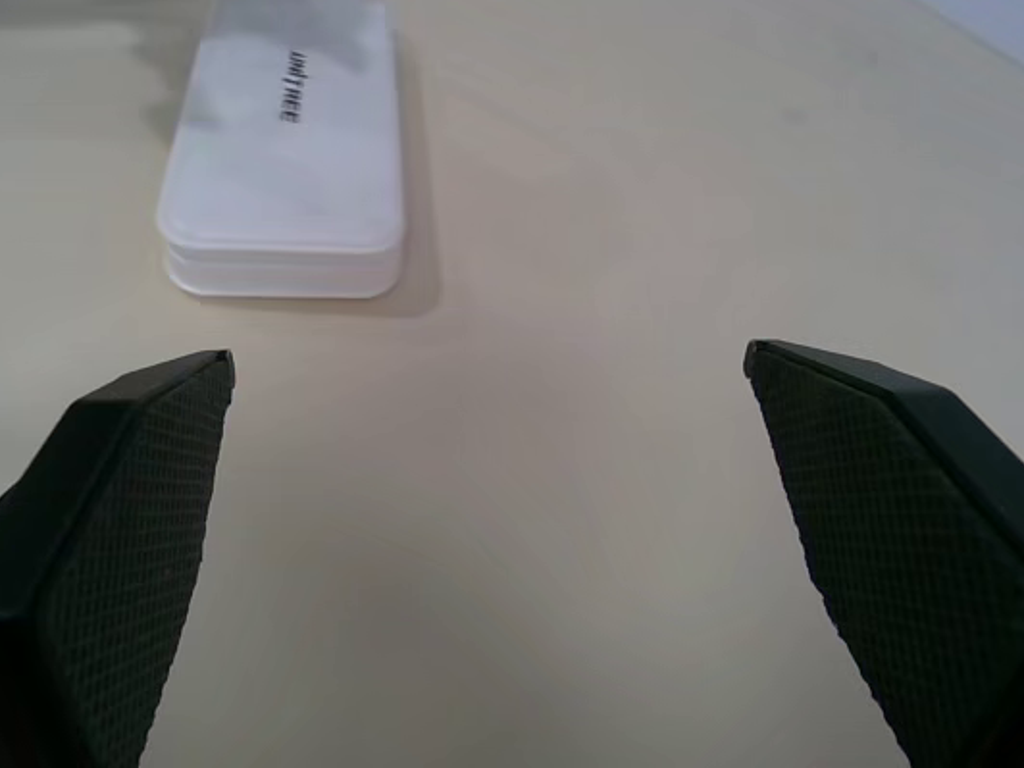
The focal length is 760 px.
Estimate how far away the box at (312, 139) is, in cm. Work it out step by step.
Physical size ≈ 7.0 cm
Endpoints: (173, 137), (400, 141)
Size in pixels = √((400 - 173)² + (141 - 137)²) = 227 px
Distance from the camera = focal length · physical size / size in pixels = 760 · 7.0 / 227 = 23.4 cm
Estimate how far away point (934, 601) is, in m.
0.065
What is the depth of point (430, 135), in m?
0.296
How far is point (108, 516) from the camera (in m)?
0.064
